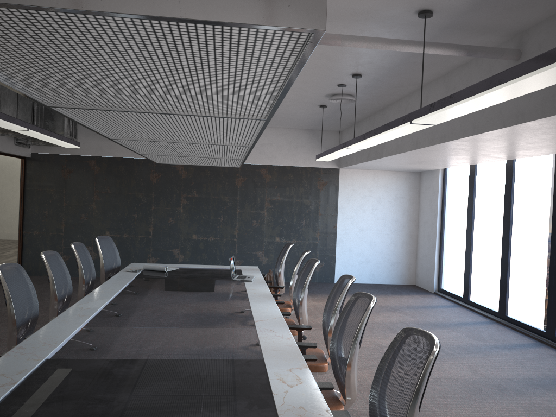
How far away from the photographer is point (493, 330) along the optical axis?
7084mm

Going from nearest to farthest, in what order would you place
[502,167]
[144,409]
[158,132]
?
[144,409] → [158,132] → [502,167]

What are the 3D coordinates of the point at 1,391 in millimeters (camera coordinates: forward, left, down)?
(2466, 1414, 939)

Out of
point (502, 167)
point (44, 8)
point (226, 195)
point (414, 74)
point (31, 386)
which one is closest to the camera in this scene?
point (44, 8)

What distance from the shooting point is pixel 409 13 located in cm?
391

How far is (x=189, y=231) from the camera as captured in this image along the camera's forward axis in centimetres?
1031

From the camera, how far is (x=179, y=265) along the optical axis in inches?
284

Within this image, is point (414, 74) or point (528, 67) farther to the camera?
point (414, 74)

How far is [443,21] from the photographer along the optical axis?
4061mm

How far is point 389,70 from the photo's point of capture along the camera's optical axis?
5.62 m

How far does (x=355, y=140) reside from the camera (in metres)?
5.48

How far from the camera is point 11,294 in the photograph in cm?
380

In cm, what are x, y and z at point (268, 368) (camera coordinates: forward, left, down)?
(297, 6, 99)

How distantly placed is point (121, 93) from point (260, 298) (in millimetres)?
3036

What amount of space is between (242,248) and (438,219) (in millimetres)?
4172

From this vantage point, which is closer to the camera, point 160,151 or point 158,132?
point 158,132

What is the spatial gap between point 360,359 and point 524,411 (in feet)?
5.81

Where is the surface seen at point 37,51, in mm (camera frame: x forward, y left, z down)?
(1823, 912, -593)

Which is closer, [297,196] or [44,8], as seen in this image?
[44,8]

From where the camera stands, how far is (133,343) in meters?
3.37

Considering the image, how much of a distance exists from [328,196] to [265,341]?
7302mm

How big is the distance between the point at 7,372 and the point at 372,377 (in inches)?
136

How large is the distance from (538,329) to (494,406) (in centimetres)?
293
